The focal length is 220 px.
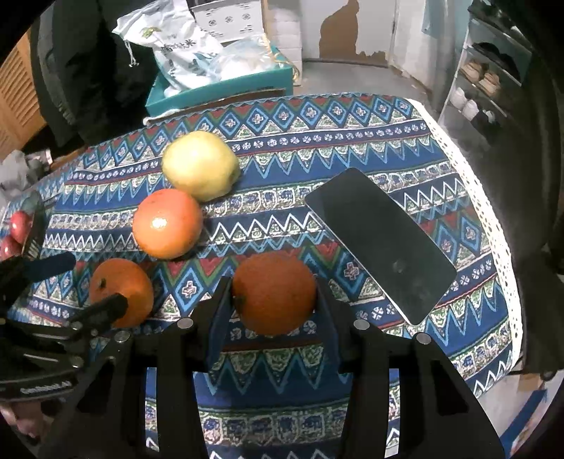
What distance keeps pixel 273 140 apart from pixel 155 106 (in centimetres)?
34.4

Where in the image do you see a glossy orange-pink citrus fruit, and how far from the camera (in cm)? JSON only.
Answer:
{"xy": [167, 223], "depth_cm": 15.8}

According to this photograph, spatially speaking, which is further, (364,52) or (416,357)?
(364,52)

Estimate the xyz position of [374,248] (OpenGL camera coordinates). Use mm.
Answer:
(89, -18, -174)

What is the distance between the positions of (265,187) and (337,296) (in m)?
0.132

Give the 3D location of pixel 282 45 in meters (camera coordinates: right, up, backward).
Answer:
(0.045, 0.874, -0.772)

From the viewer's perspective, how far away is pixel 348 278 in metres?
0.173

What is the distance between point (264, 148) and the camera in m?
0.249

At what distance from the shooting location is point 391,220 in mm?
183

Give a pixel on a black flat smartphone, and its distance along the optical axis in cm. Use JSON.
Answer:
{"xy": [381, 243], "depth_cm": 17.5}

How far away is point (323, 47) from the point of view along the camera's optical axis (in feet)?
3.661

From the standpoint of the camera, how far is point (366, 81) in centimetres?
105.6

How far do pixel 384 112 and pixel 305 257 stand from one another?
0.769ft

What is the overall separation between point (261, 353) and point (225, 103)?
1.578ft

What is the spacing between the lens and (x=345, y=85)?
102.4 centimetres

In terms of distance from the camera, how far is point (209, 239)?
8.09 inches

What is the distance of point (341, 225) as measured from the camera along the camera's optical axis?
0.189 meters

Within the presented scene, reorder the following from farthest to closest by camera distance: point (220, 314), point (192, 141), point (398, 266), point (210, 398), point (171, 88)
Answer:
point (171, 88)
point (192, 141)
point (398, 266)
point (210, 398)
point (220, 314)

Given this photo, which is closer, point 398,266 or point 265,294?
point 265,294

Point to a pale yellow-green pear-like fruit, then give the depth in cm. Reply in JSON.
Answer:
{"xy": [200, 165], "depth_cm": 18.3}
